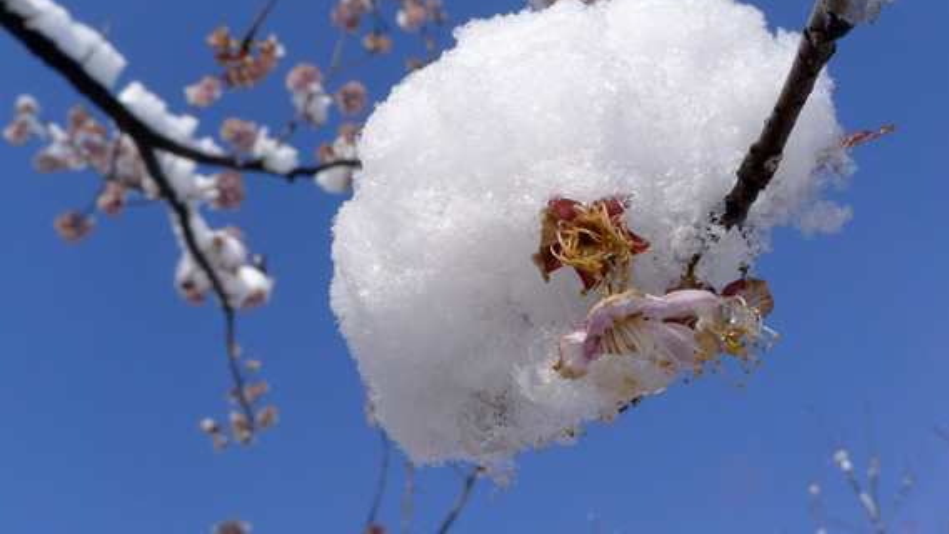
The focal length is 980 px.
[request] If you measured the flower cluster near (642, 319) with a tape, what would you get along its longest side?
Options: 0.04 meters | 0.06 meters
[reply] 0.04 meters
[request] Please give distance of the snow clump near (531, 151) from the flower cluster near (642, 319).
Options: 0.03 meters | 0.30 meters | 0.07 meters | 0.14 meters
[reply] 0.03 meters
